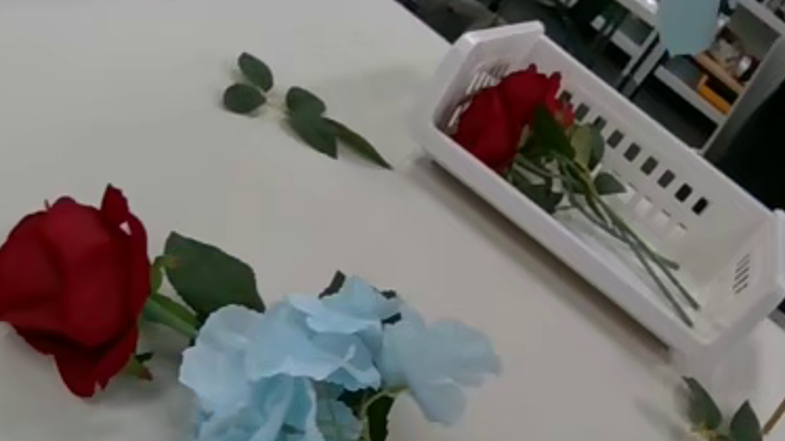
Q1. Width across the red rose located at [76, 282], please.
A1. My estimate is 7.1 cm.

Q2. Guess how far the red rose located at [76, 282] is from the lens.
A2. Roughly 35.5 cm from the viewpoint.

